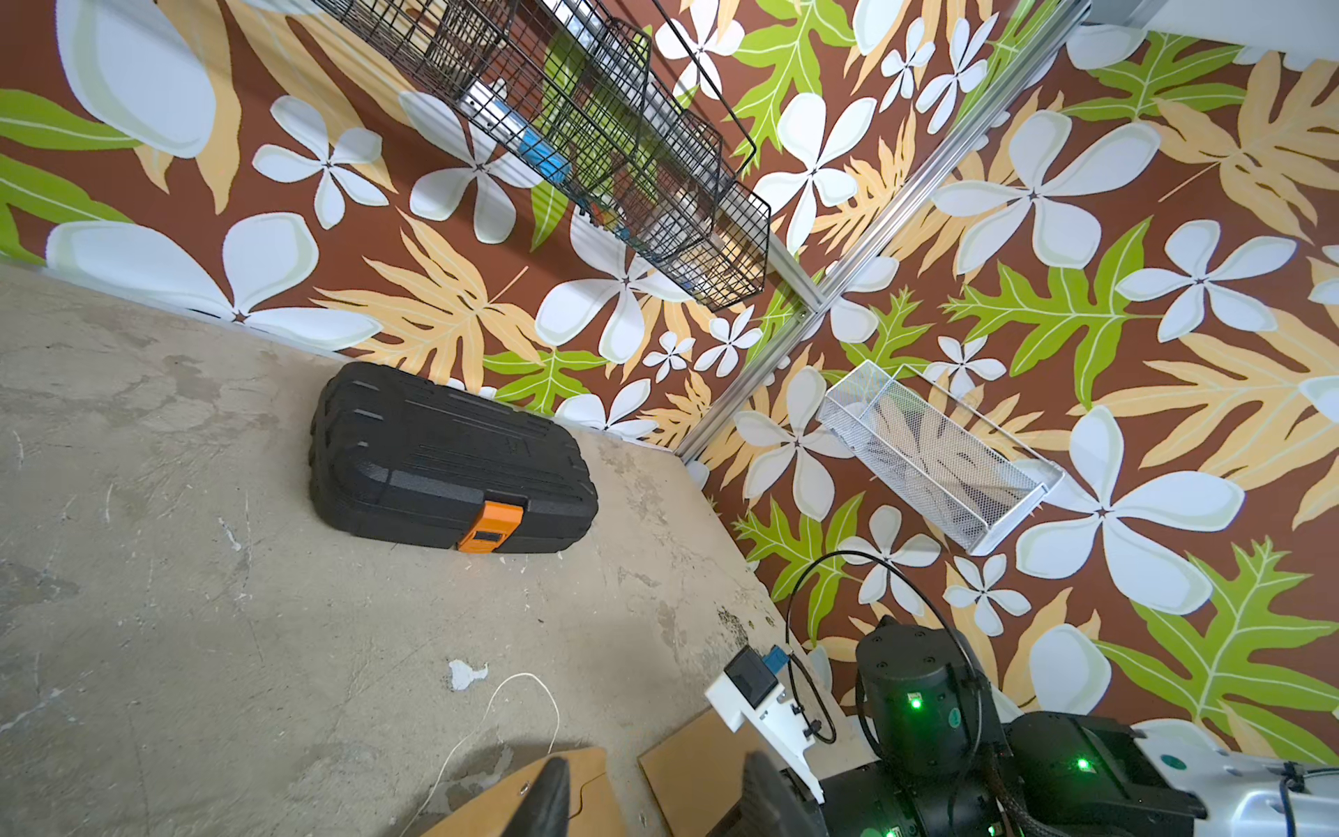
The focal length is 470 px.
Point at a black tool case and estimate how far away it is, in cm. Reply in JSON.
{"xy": [420, 451], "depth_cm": 35.8}
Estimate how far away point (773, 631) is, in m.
0.675
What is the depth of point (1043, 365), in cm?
64.1
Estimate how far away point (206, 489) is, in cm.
30.2
